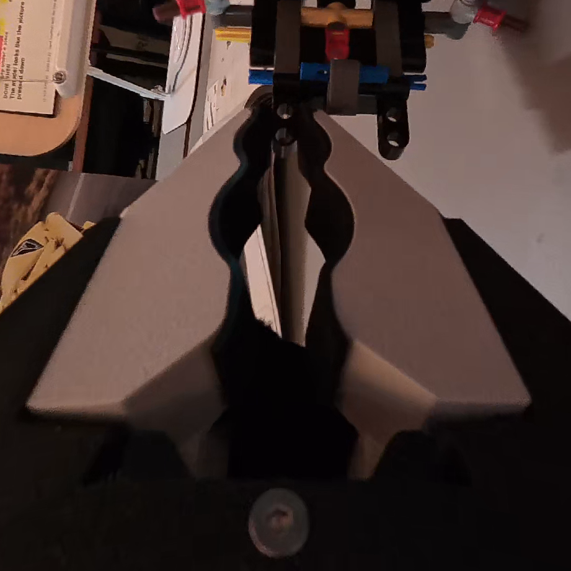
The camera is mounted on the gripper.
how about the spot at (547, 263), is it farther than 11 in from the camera No.
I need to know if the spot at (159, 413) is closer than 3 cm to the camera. No.
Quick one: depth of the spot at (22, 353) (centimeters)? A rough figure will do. 7 cm or so.
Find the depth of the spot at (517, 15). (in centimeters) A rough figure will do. About 14 cm from the camera.
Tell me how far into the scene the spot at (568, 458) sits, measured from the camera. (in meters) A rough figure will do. Maybe 0.07 m.
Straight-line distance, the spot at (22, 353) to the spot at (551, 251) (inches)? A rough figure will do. Straight line: 5 in.
